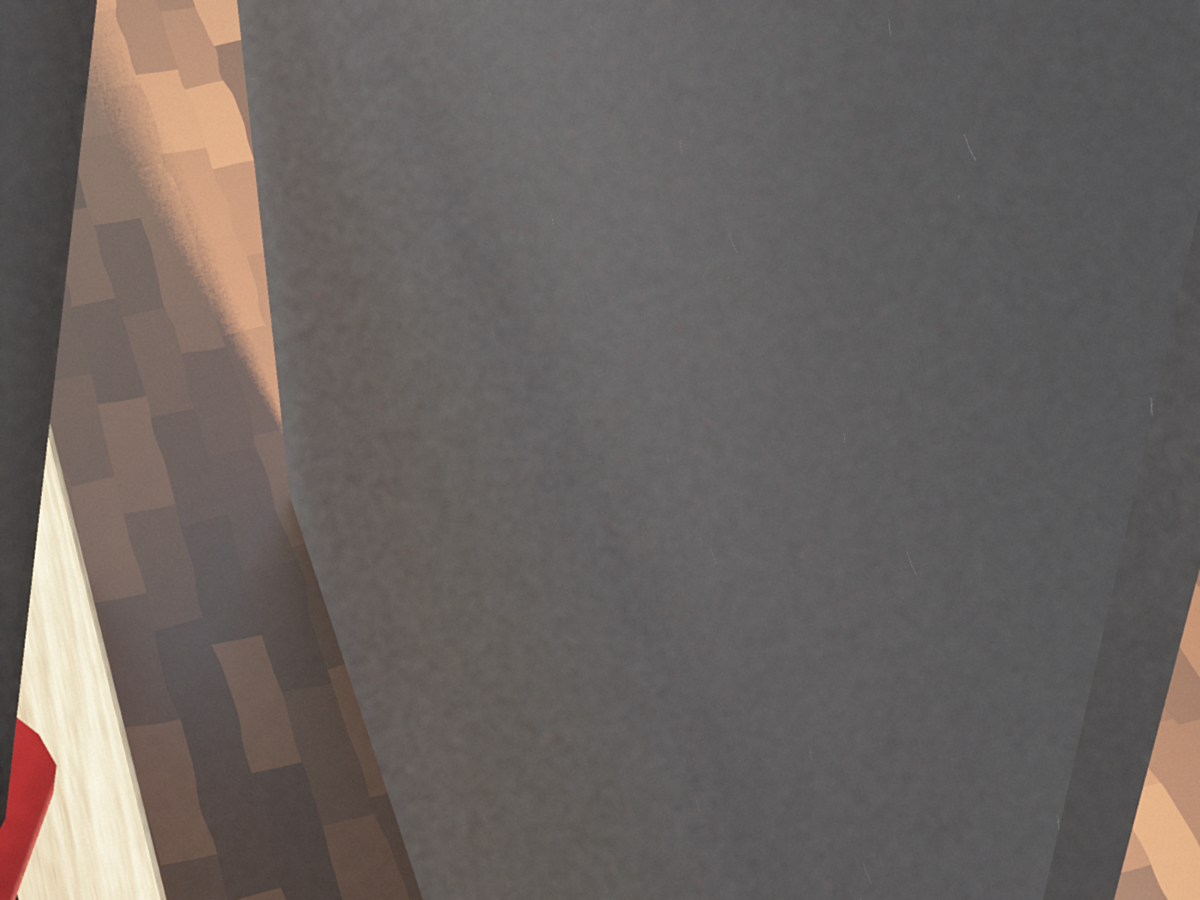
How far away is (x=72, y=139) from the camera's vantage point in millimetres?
478

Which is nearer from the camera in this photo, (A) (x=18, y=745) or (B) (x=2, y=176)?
(B) (x=2, y=176)

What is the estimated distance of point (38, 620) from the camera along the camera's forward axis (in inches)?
37.14

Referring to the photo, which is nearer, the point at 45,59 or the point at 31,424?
the point at 45,59

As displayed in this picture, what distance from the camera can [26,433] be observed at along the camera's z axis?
0.527 meters

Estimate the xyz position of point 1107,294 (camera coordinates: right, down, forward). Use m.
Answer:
(0.099, -0.030, 0.499)

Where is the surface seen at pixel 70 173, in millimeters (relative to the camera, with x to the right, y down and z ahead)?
(-101, -53, 485)

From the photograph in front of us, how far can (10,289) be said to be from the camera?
0.489m

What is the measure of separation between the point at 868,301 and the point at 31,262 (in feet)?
0.742

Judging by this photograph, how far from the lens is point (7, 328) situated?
0.497m

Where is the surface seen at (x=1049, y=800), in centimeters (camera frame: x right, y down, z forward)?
(10.3, 8.1, 58.5)

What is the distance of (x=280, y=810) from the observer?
5.858 feet

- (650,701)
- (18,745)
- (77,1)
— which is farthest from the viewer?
(650,701)

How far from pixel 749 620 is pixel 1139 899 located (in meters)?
1.028

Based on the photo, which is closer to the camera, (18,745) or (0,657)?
(0,657)

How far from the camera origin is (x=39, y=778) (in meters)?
0.663

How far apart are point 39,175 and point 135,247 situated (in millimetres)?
1776

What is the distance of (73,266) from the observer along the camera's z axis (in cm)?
220.0

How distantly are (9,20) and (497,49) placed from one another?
0.537 meters

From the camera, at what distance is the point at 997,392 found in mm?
563

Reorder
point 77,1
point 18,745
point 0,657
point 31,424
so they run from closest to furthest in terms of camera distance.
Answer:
point 77,1 → point 31,424 → point 0,657 → point 18,745

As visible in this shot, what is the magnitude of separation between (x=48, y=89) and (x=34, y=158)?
0.016m

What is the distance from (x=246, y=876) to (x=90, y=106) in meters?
0.899
